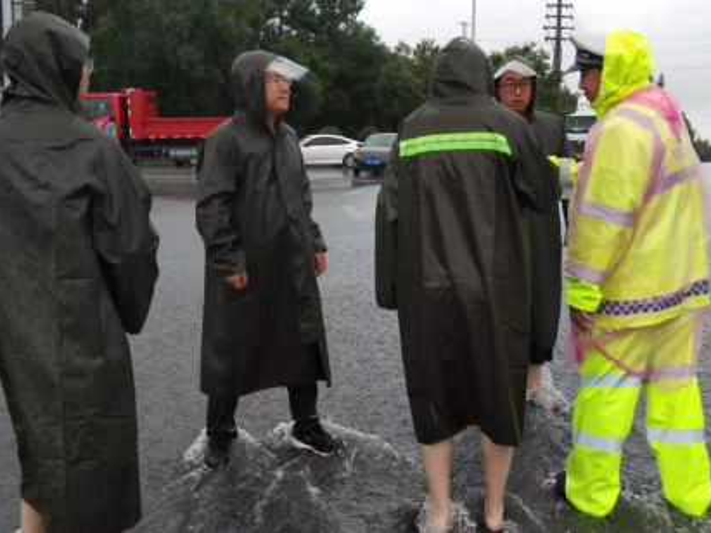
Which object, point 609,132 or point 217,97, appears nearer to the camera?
point 609,132

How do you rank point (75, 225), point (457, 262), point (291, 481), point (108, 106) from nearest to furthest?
point (75, 225)
point (457, 262)
point (291, 481)
point (108, 106)

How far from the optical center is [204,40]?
4183 centimetres

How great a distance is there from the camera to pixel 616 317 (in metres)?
3.48

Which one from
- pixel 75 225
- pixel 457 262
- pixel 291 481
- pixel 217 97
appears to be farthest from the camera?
pixel 217 97

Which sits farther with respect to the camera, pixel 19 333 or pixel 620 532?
pixel 620 532

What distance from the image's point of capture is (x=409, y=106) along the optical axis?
49.7 meters

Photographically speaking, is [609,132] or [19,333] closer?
[19,333]

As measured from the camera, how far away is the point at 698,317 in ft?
11.6

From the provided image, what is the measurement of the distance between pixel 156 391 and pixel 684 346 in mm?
3086

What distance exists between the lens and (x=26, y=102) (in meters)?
2.88

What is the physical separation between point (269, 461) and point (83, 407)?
1623 millimetres

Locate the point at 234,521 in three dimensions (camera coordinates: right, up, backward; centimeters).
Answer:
(-47, -100, -368)

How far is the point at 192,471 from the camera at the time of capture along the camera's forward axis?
4212mm

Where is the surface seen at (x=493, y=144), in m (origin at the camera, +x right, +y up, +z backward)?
(0.50, 0.44, -3.33)

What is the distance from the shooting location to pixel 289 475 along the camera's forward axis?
4.12m

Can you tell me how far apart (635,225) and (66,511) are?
221cm

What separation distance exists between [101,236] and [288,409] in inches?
99.6

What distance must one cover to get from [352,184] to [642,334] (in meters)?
20.8

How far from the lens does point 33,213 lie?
2790mm

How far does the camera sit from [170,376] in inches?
225

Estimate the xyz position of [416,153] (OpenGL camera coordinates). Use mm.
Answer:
(221, 414, -3388)

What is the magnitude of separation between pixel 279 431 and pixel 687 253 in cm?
222
